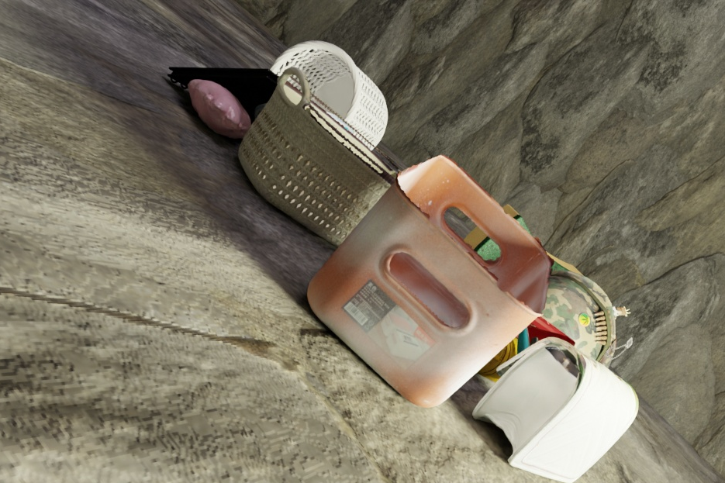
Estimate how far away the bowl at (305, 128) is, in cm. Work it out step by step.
Edge pixels: (243, 141), (365, 151)
Physical size ≈ 18.0 cm
Size in the image = sqrt((365 - 243)^2 + (151 - 141)^2) = 122 px
Focal length ≈ 710 px
Depth = focal length * physical size / size in the image = 710 * 18.0 / 122 = 104.8 cm
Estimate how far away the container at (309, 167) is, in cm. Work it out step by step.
Edge pixels: (258, 114), (369, 209)
Physical size ≈ 19.2 cm
Size in the image = sqrt((369 - 258)^2 + (209 - 114)^2) = 146 px
Depth = focal length * physical size / size in the image = 710 * 19.2 / 146 = 93.4 cm
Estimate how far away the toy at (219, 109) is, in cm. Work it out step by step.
Edge pixels: (189, 82), (243, 136)
Physical size ≈ 9.9 cm
Size in the image = sqrt((243 - 189)^2 + (136 - 82)^2) = 76 px
Depth = focal length * physical size / size in the image = 710 * 9.9 / 76 = 92.5 cm
